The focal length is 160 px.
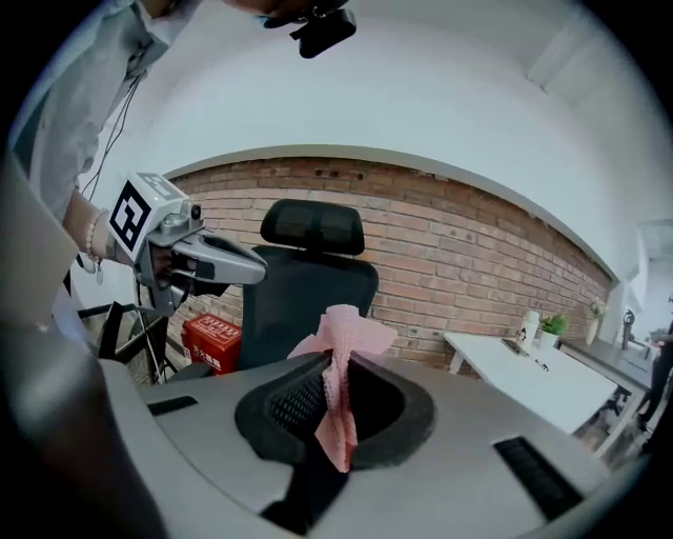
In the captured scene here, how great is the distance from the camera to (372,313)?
0.709 metres

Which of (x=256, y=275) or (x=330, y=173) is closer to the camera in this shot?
(x=256, y=275)

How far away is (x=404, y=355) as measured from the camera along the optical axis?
0.695m

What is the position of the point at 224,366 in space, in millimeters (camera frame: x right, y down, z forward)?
(-555, 467, 592)

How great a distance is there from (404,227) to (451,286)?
362mm

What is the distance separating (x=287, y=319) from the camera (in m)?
0.577

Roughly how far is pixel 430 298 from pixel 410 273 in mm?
157

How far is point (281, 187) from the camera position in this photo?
74.3cm

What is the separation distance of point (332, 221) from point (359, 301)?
0.322 m

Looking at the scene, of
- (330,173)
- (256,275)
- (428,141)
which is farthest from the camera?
(330,173)

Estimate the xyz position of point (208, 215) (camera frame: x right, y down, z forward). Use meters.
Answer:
(-0.843, -0.354, 0.817)

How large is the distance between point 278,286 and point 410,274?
0.574 m

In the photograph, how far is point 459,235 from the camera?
0.643m

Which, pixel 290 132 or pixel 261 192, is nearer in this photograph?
pixel 290 132

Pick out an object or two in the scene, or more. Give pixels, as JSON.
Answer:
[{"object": "pink cloth", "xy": [344, 335]}]

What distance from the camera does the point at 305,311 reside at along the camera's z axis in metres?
0.594

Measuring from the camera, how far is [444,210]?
0.648 metres

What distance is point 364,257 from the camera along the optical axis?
2.312ft
